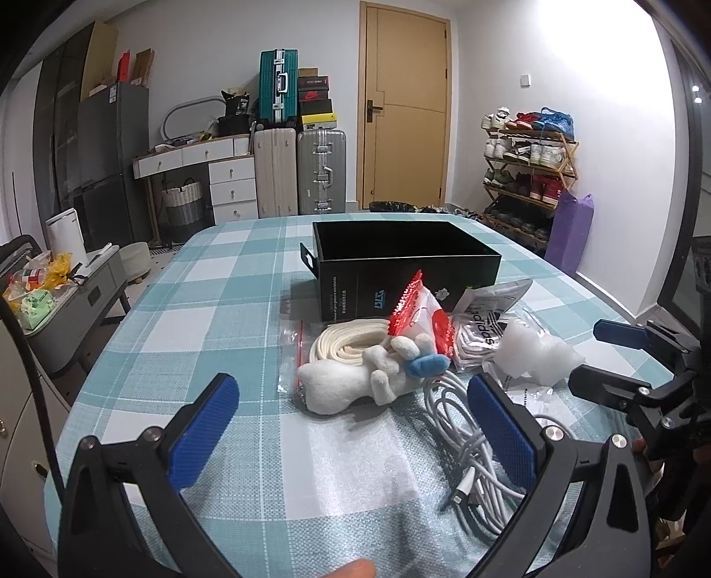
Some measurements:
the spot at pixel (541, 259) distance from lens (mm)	445
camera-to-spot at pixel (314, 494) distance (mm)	122
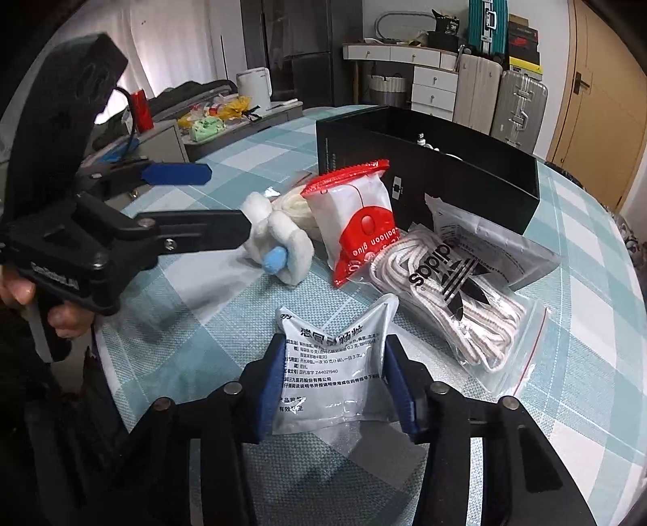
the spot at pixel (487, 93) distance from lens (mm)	1078
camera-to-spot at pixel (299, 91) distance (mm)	1941
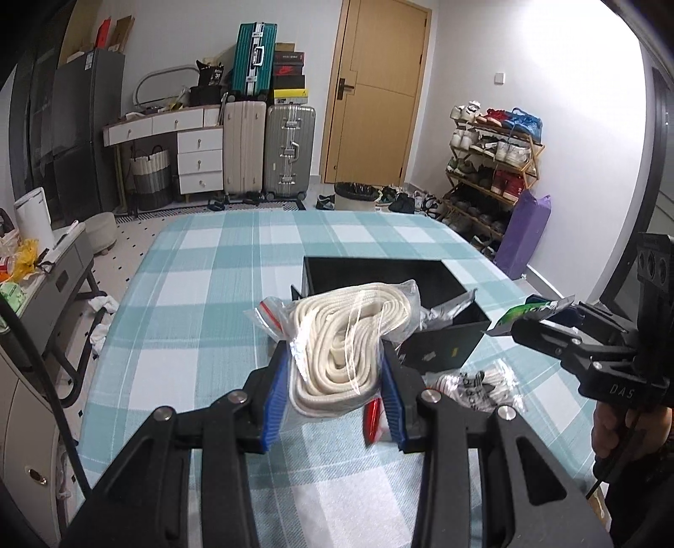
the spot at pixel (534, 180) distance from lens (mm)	1166
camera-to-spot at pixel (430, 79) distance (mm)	1897
